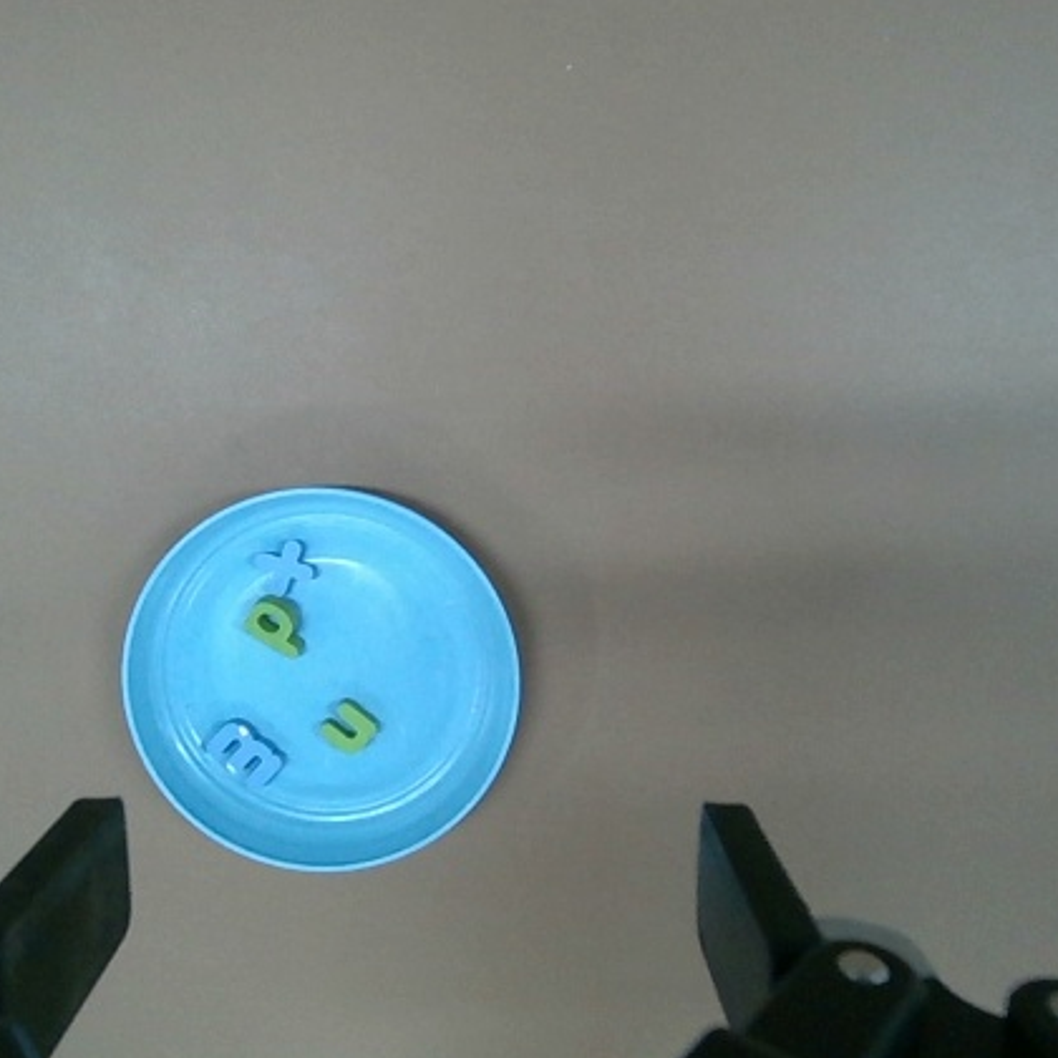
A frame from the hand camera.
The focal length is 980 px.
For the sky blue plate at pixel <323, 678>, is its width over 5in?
yes

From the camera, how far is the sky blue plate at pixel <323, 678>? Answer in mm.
Roughly 506mm.

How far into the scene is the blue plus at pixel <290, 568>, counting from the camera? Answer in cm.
It's 49.4cm away.

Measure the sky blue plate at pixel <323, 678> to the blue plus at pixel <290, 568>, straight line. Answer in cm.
Looks like 6.2cm.

